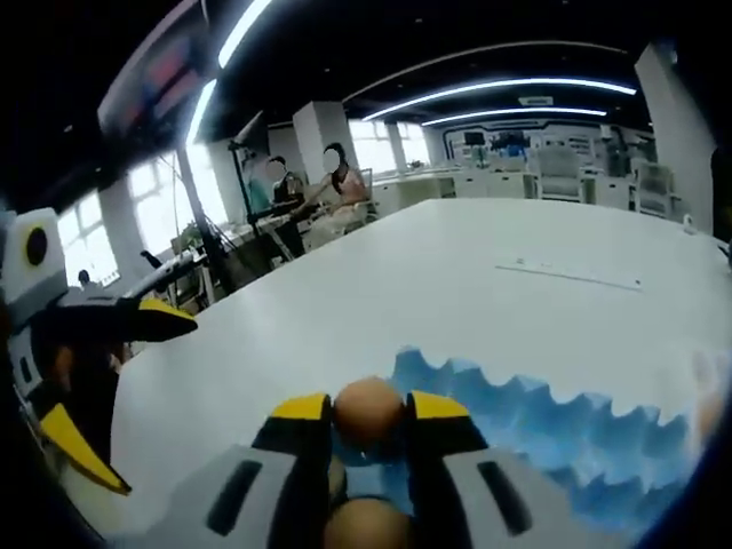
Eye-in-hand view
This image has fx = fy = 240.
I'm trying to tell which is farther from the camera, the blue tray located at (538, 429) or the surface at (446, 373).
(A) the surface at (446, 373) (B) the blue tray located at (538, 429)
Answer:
(A) the surface at (446, 373)
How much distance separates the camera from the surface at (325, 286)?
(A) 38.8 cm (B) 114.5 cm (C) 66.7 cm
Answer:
(A) 38.8 cm
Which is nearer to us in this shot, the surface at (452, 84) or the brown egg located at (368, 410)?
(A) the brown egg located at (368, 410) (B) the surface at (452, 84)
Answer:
(A) the brown egg located at (368, 410)
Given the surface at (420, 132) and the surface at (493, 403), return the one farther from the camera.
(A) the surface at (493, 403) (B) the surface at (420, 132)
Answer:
(B) the surface at (420, 132)
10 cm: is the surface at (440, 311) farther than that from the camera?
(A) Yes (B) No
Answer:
(A) Yes
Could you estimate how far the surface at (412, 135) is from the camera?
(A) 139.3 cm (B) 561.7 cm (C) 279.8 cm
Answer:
(B) 561.7 cm
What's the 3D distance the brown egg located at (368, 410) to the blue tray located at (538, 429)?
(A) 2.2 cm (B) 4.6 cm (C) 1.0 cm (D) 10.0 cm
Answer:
(D) 10.0 cm
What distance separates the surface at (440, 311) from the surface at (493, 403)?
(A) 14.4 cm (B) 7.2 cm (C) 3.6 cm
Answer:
(A) 14.4 cm
